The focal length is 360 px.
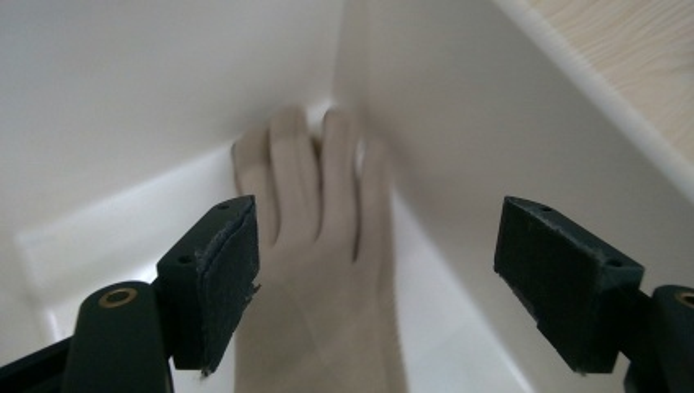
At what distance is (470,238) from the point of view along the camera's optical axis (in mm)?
209

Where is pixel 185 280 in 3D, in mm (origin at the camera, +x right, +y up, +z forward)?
(-30, -16, 66)

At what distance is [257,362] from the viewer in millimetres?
189

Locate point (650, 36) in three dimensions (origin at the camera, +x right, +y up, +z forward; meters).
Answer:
(0.292, 0.154, 0.340)

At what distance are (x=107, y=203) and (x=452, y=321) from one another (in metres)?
0.219

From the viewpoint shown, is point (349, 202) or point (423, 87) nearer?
point (423, 87)

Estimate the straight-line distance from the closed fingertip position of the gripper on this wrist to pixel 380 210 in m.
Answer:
0.113

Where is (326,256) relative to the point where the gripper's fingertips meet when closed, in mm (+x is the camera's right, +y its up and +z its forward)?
(-22, -28, 98)

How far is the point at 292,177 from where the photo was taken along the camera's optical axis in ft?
0.737

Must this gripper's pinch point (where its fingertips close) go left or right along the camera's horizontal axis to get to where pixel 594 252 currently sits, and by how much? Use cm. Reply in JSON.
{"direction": "right", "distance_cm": 3.9}

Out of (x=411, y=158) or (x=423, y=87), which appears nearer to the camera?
(x=423, y=87)

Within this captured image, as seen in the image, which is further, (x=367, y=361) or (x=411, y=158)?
(x=411, y=158)

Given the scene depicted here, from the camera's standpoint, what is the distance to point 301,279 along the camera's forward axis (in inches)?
8.10

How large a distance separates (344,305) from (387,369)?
1.64 inches

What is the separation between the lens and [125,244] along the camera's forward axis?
20.6 cm

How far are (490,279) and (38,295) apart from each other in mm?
251

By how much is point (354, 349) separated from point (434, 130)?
13.1 centimetres

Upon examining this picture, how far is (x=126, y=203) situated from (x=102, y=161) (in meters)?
0.029

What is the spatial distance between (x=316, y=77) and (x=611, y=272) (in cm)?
20.9

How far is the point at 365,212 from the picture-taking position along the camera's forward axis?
22.4 cm

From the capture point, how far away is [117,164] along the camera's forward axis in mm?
208

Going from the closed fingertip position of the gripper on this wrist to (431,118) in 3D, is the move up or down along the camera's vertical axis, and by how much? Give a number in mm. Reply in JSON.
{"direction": "up", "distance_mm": 51}

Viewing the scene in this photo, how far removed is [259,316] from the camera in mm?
196

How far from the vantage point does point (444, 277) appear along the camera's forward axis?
22.1 centimetres

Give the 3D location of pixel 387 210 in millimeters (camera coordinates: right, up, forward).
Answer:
(25, -9, 227)
